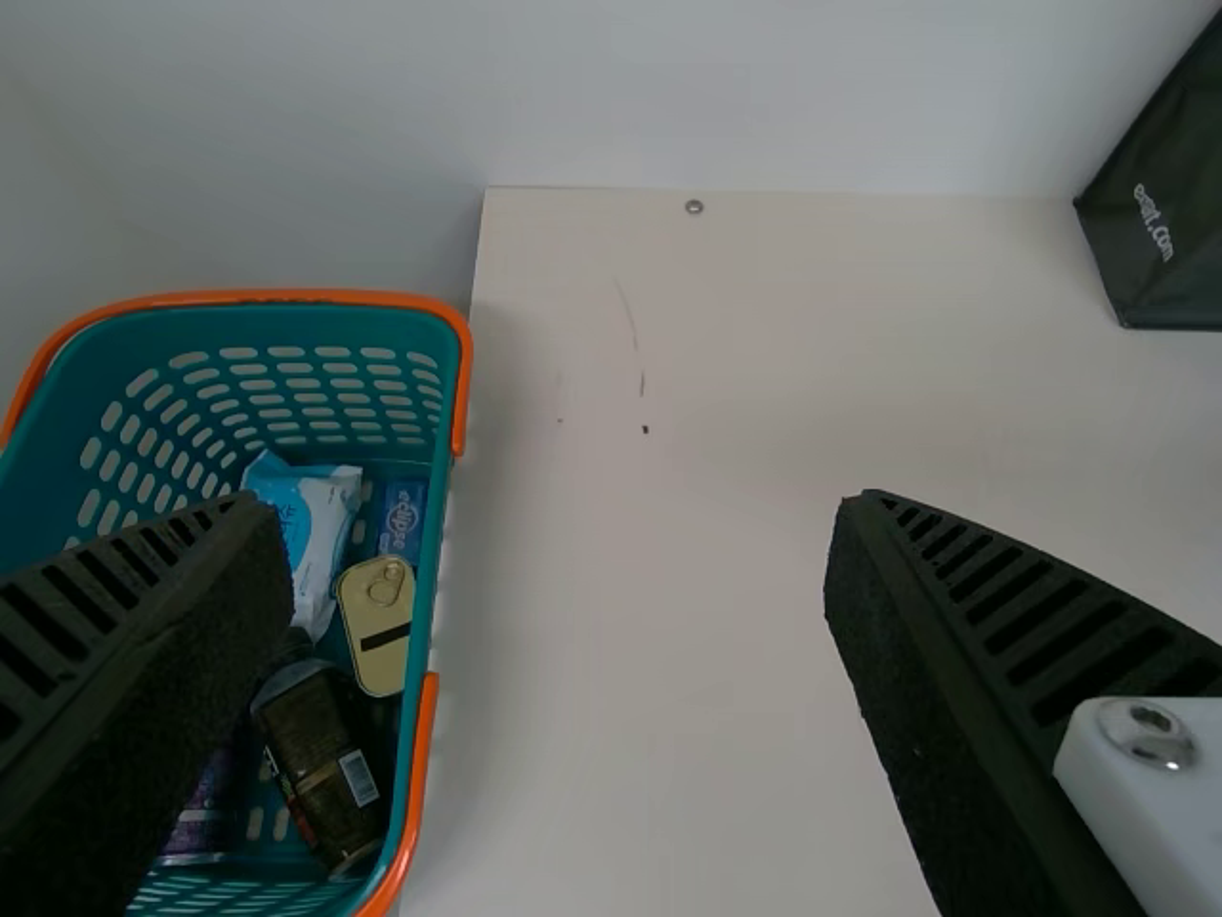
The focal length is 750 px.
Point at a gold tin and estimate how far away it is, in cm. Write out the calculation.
Pixel: (379, 623)
Edges: (375, 558), (375, 696)
Apparent size = 696 - 558 = 138 px
True size ≈ 9.9 cm
Depth = focal length * true size / apparent size = 750 * 9.9 / 138 = 53.8 cm
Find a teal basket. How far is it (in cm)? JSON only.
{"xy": [426, 575], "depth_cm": 40.0}
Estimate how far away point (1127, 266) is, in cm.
53.8
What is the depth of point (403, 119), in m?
0.549
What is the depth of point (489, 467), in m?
0.491
